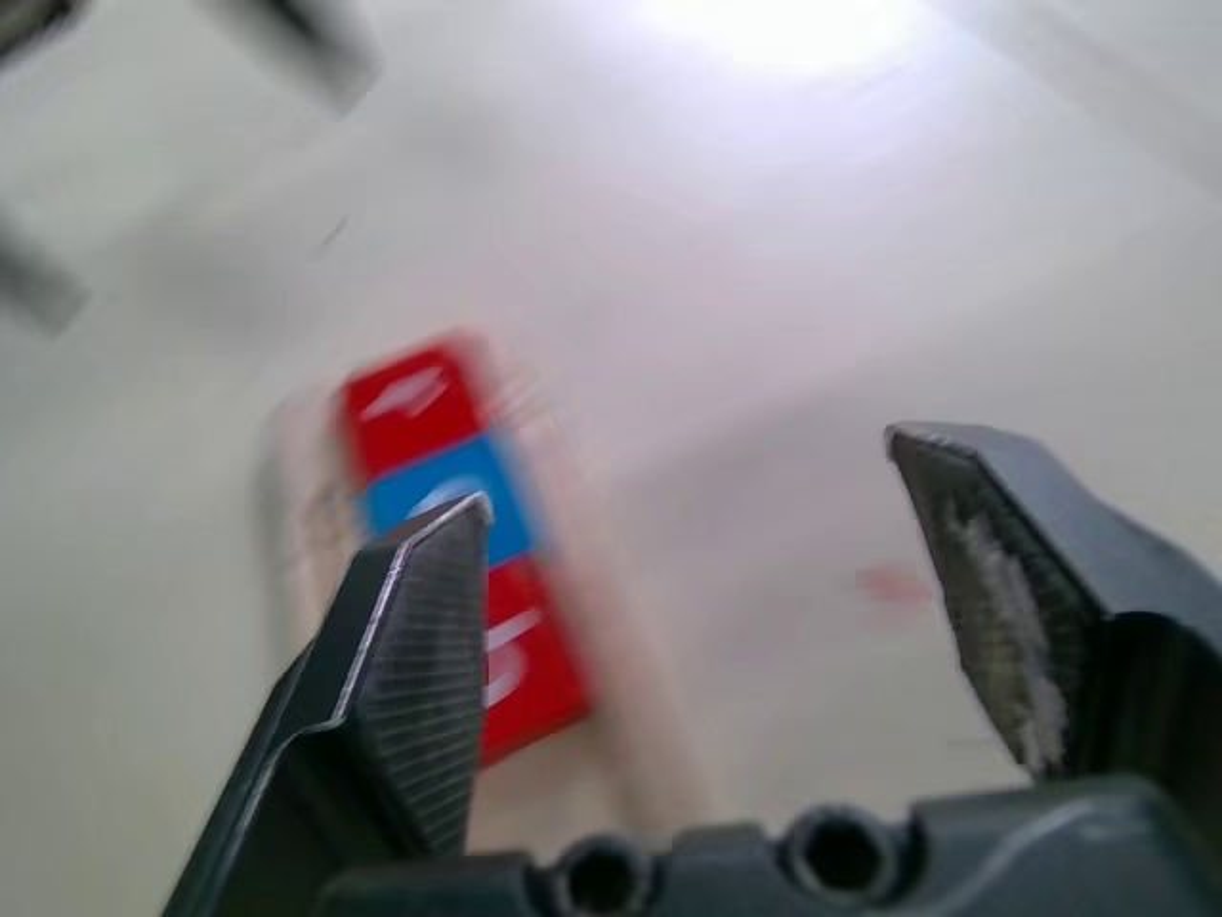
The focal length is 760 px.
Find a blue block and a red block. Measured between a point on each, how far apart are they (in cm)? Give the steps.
Blue block: at (464, 469), depth ≈ 14.6 cm
Red block: at (413, 405), depth ≈ 15.4 cm
Offset in the image plane ≈ 1.8 cm
Depth offset = 15.4 - 14.6 = 0.8 cm
Total distance = sqrt(offset in the image plane^2 + depth offset^2) = sqrt(1.8^2 + 0.8^2) = 2.0 cm
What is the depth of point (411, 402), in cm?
15.5
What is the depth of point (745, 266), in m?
0.180
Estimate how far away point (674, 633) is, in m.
0.136
